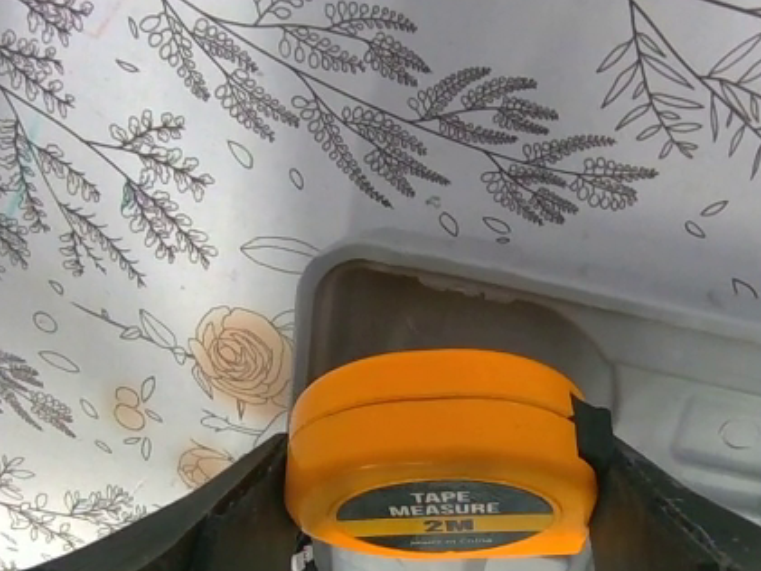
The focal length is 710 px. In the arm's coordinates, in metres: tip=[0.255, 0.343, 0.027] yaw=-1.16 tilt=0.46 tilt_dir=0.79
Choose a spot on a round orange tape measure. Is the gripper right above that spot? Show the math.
Round orange tape measure: at (431, 452)
Spot straight below the gripper: (444, 448)
Offset right in the picture: about 0.003 m
Offset up in the picture: about 0.019 m
Picture right, in the arm's axes = (cos(yaw), sin(yaw)) = (cos(-1.16), sin(-1.16)) = (0.399, -0.917)
Picture up, in the arm's axes = (-sin(yaw), cos(yaw)) = (0.917, 0.399)
Move = offset right * picture right + offset up * picture up = 0.003 * (0.399, -0.917) + 0.019 * (0.917, 0.399) = (0.019, 0.005) m
Goal = tip + move = (0.255, 0.343) + (0.019, 0.005) = (0.274, 0.348) m
Length of the move = sqrt(0.019^2 + 0.005^2) = 0.01965 m
Lined up (within 0.02 m)? 0.01965 < 0.02, so yes
